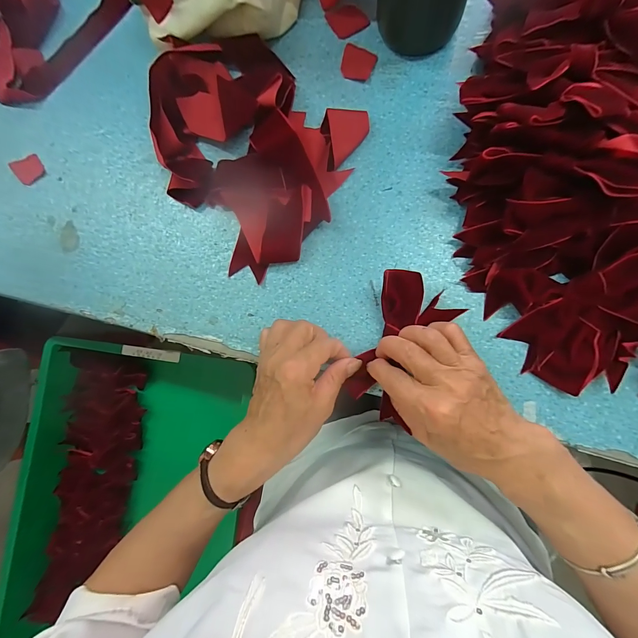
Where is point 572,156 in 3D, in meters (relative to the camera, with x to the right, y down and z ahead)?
(0.184, -0.118, 0.230)

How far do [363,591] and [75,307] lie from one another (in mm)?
375

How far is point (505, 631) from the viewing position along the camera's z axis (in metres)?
0.157

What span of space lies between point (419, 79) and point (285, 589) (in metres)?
0.433

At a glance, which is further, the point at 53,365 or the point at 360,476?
the point at 53,365

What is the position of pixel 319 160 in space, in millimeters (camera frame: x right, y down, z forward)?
(0, -154, 306)

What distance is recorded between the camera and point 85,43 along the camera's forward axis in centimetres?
38.9

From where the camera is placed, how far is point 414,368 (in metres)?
0.236

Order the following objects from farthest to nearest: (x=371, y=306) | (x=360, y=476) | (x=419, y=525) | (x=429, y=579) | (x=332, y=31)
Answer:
(x=332, y=31)
(x=371, y=306)
(x=360, y=476)
(x=419, y=525)
(x=429, y=579)

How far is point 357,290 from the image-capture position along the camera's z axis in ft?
1.005

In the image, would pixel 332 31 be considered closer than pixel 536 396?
No

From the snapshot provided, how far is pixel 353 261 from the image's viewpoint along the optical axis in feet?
1.017

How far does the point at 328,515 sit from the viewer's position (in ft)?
0.772

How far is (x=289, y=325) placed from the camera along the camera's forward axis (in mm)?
278

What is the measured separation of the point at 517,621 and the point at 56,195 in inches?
21.29

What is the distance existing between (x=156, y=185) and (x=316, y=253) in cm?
19.8

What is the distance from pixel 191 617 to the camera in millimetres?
172

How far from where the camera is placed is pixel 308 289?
0.313 m

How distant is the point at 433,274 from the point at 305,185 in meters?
0.149

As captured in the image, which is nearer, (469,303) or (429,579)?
(429,579)

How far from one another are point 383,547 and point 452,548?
0.045 m

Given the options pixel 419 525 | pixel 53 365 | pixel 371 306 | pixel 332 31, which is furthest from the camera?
pixel 53 365

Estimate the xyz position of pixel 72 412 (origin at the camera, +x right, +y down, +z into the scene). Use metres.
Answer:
(-0.451, 0.171, 0.577)
